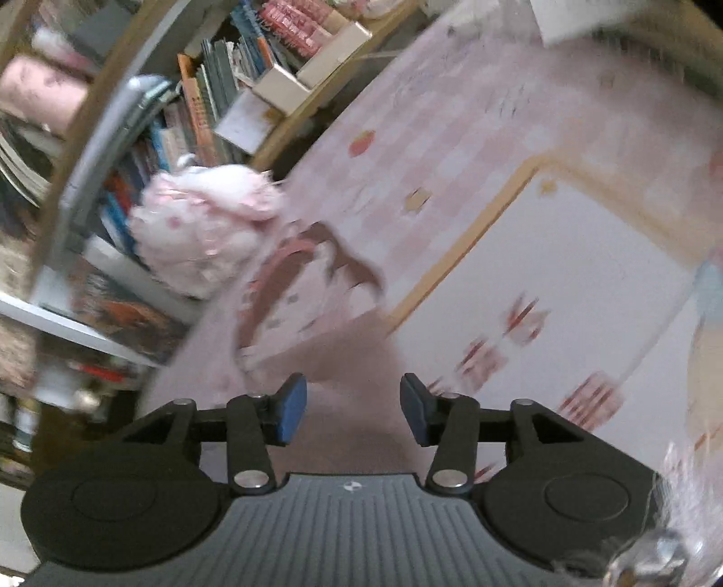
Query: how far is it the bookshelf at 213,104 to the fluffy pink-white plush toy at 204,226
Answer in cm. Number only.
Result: 21.7
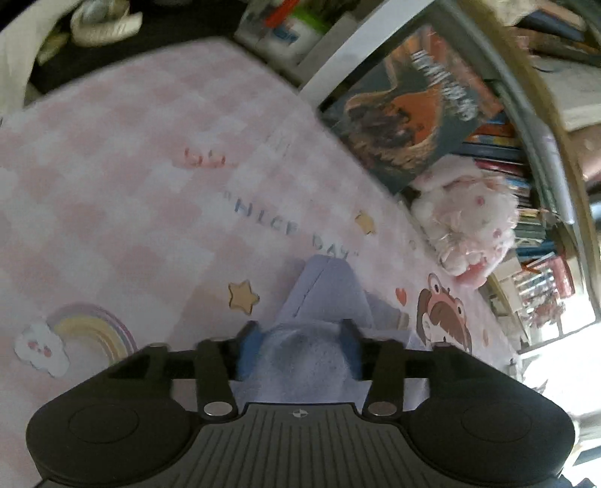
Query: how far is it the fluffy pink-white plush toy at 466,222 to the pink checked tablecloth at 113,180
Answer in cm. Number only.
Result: 45.9
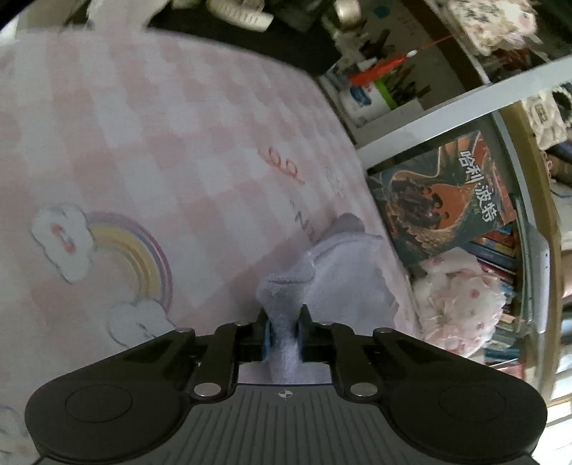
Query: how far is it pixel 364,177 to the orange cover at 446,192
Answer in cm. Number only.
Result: 14.4
